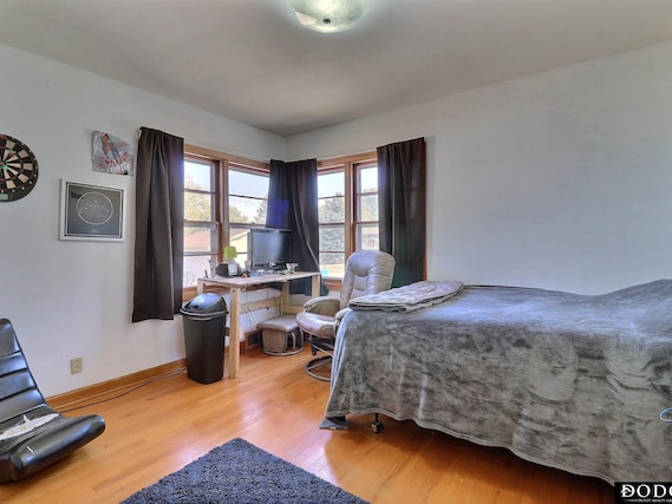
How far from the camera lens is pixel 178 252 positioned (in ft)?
10.0

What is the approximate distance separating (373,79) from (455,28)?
78 centimetres

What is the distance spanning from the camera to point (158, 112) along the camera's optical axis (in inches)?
119

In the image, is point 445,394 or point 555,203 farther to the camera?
point 555,203

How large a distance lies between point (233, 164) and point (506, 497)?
3579 millimetres

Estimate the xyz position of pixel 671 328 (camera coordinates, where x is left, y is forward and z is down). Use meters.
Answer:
(-1.37, 1.46, 0.31)

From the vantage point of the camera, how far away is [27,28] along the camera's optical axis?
202 centimetres

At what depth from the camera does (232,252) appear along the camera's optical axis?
3.45 m

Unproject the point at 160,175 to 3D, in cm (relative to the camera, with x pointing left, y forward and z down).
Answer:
(154, 293, -67)

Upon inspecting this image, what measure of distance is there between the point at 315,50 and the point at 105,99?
5.74 feet

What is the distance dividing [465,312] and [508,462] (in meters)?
0.79

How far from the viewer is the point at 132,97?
284 cm

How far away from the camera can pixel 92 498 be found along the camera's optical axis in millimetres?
1503

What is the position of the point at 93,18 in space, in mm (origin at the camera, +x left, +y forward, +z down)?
(1421, 1945, -1371)

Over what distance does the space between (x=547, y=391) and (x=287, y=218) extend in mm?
3234

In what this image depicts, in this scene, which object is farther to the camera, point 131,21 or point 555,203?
point 555,203

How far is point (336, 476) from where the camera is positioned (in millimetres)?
1685

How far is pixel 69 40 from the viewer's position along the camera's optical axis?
215cm

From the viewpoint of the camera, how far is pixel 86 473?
1.67 meters

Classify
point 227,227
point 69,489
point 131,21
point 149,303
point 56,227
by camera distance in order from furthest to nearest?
point 227,227 > point 149,303 > point 56,227 > point 131,21 > point 69,489

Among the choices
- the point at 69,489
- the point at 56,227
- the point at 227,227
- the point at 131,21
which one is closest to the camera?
the point at 69,489

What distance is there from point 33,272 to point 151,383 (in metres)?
1.25

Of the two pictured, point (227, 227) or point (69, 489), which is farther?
point (227, 227)
